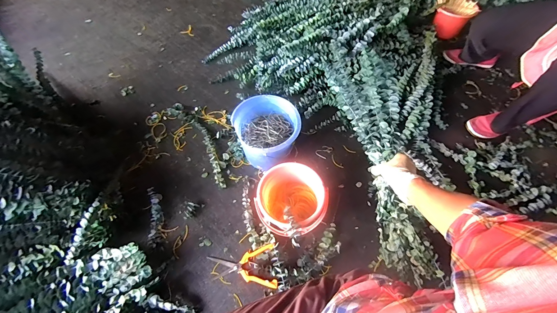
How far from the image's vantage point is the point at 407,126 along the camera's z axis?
978mm

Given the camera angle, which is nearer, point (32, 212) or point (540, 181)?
point (32, 212)

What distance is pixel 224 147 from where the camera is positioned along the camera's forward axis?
99.8 cm

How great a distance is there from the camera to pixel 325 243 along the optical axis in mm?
798

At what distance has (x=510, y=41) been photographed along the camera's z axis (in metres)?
0.964

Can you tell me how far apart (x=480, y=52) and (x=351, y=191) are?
0.784 m

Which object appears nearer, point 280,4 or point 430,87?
point 430,87

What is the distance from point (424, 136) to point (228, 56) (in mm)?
884

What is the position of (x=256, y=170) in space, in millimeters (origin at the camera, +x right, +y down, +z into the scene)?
(-83, 51, 960)

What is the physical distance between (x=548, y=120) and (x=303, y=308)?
1275 millimetres

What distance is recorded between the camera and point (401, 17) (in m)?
1.091

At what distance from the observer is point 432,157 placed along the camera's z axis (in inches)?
35.86

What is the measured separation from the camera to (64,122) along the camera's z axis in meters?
0.895

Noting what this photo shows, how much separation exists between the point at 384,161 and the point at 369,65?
238 mm

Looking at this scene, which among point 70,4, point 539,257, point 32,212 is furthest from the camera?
point 70,4

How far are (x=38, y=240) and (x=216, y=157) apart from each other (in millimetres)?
559

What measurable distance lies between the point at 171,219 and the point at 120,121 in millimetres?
513

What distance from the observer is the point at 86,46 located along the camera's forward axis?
4.307 feet

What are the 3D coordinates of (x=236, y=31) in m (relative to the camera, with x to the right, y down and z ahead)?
(-0.198, -0.589, 1.208)

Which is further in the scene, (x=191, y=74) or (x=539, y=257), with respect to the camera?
(x=191, y=74)

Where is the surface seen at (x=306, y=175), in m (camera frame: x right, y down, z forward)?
(0.082, 0.057, 0.765)

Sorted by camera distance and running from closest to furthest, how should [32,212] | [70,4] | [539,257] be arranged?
[539,257] → [32,212] → [70,4]

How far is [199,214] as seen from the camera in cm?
87.2
